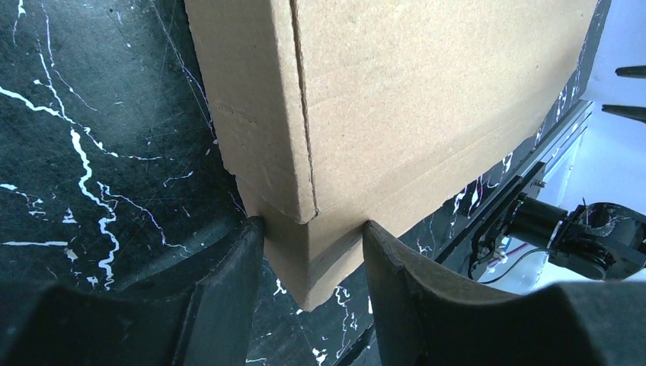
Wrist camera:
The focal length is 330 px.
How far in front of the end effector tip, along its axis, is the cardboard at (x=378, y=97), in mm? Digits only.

12

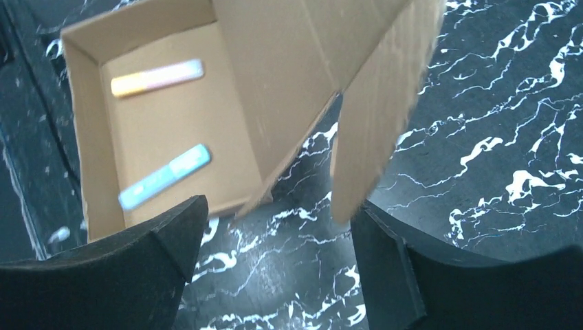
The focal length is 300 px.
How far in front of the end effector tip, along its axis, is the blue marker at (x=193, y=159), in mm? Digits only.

150

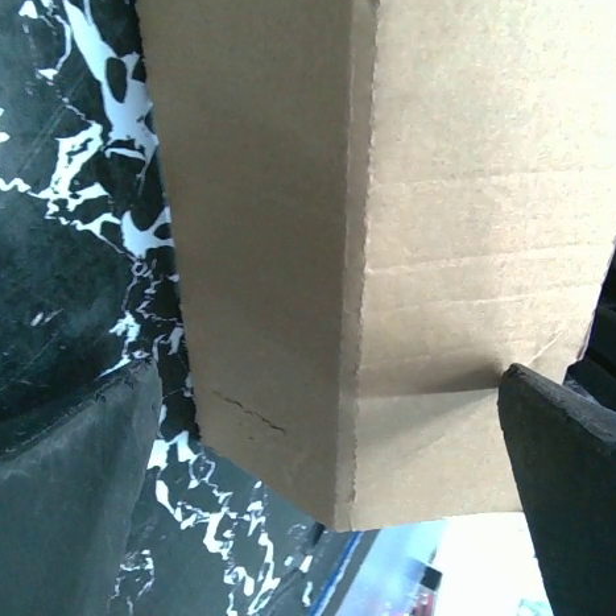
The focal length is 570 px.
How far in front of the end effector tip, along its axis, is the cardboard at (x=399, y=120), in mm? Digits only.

12

